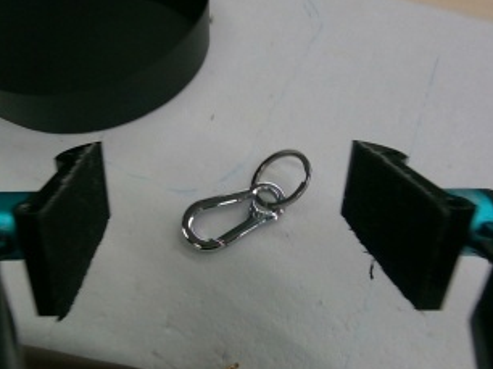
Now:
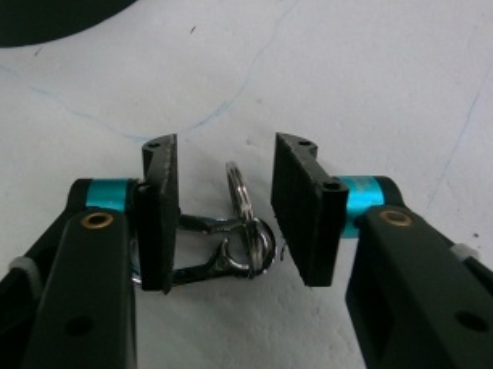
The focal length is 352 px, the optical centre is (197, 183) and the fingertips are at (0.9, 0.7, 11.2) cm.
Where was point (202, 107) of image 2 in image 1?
[223, 168]
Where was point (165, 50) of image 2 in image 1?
[194, 132]
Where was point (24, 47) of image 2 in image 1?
[92, 133]
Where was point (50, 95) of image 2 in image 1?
[113, 165]
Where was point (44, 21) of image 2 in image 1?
[109, 115]
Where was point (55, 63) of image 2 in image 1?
[116, 143]
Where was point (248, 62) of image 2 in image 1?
[253, 137]
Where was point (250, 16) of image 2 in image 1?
[251, 108]
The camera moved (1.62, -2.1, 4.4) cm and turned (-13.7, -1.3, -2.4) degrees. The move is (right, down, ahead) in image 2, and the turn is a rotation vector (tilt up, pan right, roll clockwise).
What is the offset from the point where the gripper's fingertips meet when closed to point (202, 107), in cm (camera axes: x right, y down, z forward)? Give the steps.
In image 1: (223, 168)
Lens distortion: small
Without the rotation = (223, 168) rotated by (13.7, 1.3, 2.4) degrees = (235, 82)
Parallax in x = 235 - 202 = 33 px
Pixels from centre = 235 - 197 = 38 px
Depth = (focal length × move right - pixels from centre × move ahead) / parallax = (352 × 1.62 - 38 × 4.4) / 33 = (570.24 - 167.2) / 33 = 403.04 / 33 = 12.2 cm
Right of the camera = (x - centre x) × depth / focal length = (202 - 197) × 12.2 / 352 = 0.2 cm
Down from the camera = (y - centre y) × depth / focal length = (107 - 183) × 12.2 / 352 = -2.6 cm
From the fingertips = (right, down, depth) - fingertips = (0.2, -2.6, 12.2) - (0.9, 0.7, 11.2) = (-0.7, -3.3, 1.0) cm
Between the fingers? no
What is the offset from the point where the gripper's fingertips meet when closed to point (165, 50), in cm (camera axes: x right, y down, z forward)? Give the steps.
In image 1: (194, 132)
Lens distortion: small
Without the rotation = (194, 132) rotated by (13.7, 1.3, 2.4) degrees = (206, 41)
Parallax in x = 206 - 165 = 41 px
Pixels from centre = 206 - 197 = 9 px
Depth = (focal length × move right - pixels from centre × move ahead) / parallax = (352 × 1.62 - 9 × 4.4) / 41 = (570.24 - 39.6) / 41 = 530.64 / 41 = 12.9 cm
Right of the camera = (x - centre x) × depth / focal length = (165 - 197) × 12.9 / 352 = -1.2 cm
Down from the camera = (y - centre y) × depth / focal length = (50 - 183) × 12.9 / 352 = -4.9 cm
From the fingertips = (right, down, depth) - fingertips = (-1.2, -4.9, 12.9) - (0.9, 0.7, 11.2) = (-2.1, -5.6, 1.7) cm
Between the fingers? no
